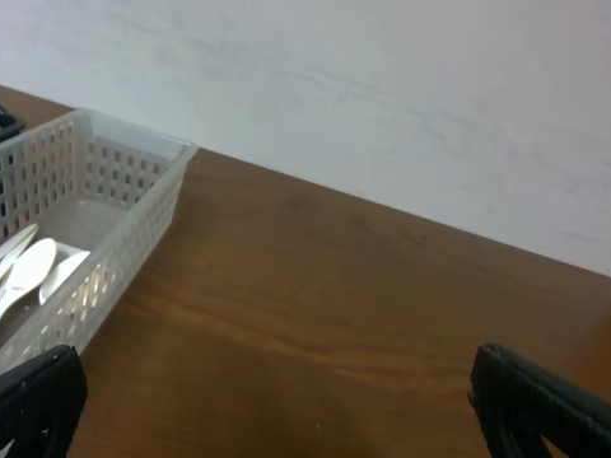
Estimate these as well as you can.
fingers to the white container at x=83, y=177 forward along the approach axis	12.8 in
fingertip distance (the spoon at x=35, y=262)	11.1 in
gripper lateral delta to the white container at x=83, y=177	left 7.5 in
